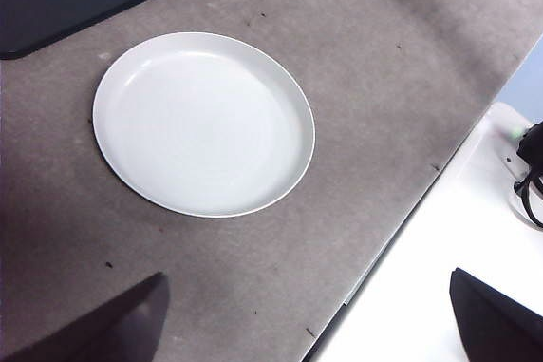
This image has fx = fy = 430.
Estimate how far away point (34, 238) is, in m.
0.307
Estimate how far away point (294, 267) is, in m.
0.361
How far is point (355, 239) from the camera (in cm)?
39.0
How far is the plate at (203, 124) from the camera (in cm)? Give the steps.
True size ≈ 18.7 cm
Edge pixels: (93, 124), (313, 124)
Size in pixels = 313 - 93 = 220 px
Distance = focal length × true size / size in pixels = 430 × 18.7 / 220 = 36.5 cm
